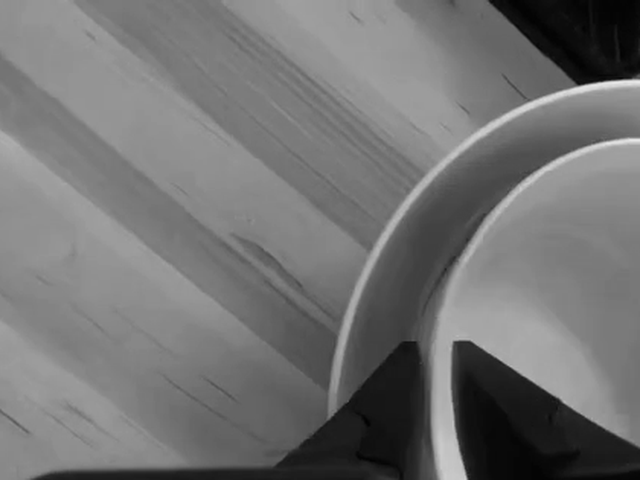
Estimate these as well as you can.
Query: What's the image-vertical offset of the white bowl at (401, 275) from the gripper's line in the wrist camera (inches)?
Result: 0.5 up
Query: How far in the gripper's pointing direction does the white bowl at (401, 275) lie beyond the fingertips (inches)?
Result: 0.8
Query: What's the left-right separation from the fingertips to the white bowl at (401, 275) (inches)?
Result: 0.3 to the left
